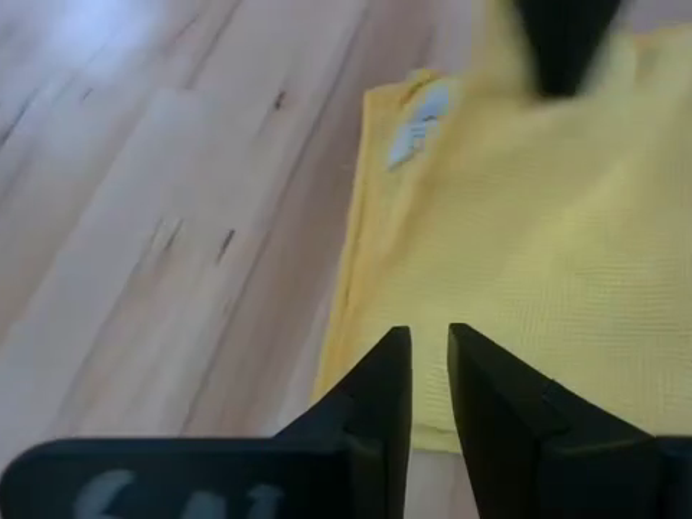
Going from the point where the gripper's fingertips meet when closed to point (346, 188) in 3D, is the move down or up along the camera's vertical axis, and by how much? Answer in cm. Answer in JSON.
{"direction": "up", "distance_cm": 5.1}

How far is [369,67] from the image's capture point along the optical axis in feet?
0.750

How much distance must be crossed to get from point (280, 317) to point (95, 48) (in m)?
0.220

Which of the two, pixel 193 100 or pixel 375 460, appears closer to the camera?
pixel 375 460

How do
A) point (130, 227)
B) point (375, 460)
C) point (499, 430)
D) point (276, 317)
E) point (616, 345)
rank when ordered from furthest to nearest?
point (130, 227) > point (276, 317) > point (616, 345) > point (499, 430) > point (375, 460)

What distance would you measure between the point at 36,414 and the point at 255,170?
13.2 cm

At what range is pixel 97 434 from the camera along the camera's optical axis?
0.595 ft

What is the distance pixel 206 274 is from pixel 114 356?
48mm

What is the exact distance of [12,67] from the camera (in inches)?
11.87

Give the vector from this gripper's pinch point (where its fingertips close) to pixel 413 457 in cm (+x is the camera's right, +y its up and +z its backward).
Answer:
(0.3, -4.4, -4.1)

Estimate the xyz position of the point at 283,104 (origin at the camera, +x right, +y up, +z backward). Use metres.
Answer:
(-0.030, 0.076, -0.232)

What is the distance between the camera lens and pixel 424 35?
229 mm

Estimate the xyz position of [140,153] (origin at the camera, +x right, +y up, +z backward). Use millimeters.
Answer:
(-102, 53, -241)

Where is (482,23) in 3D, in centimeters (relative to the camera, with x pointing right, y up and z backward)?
(6.6, 11.5, -22.2)

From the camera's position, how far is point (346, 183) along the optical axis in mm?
202

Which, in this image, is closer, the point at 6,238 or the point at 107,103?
the point at 6,238

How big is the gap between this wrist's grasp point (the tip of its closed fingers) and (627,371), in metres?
0.052

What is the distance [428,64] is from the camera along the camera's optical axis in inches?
8.66

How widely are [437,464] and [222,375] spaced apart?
85 millimetres

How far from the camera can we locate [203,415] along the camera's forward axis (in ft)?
0.571

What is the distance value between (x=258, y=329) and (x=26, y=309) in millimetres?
112

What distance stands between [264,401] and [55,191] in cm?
16.2

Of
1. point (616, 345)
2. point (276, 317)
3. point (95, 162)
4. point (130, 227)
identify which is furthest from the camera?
point (95, 162)

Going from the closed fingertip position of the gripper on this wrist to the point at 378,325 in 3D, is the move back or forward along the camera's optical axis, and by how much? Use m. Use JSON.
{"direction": "forward", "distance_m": 0.024}

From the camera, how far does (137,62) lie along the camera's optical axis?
0.274 metres

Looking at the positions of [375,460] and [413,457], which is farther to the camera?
[413,457]

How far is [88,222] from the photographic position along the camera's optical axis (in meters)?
0.230
